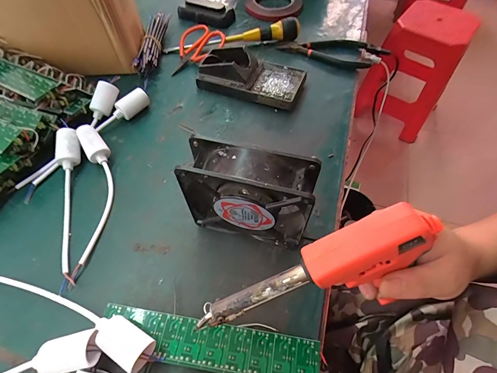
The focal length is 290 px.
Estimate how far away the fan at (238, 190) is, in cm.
28.9
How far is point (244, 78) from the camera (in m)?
0.425
